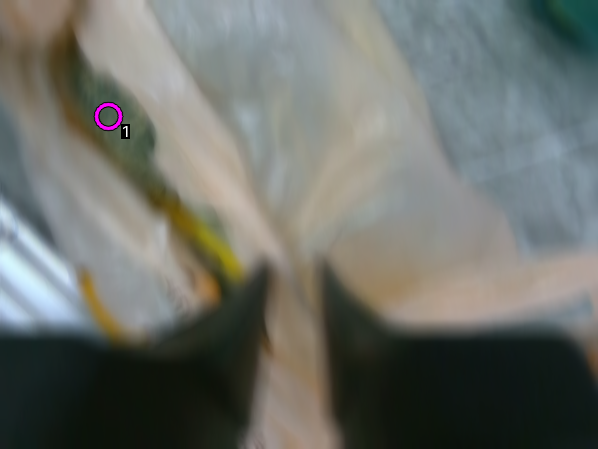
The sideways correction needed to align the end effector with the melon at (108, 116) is 83mm left.
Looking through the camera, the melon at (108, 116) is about 162mm away.
